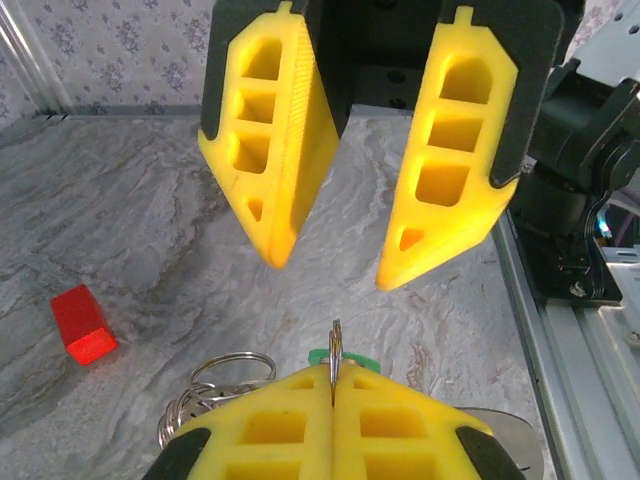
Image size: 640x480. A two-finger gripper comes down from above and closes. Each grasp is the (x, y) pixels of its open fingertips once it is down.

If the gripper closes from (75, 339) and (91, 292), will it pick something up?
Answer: No

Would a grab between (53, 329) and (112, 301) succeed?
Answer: Yes

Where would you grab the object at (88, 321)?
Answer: [[56, 346], [119, 312]]

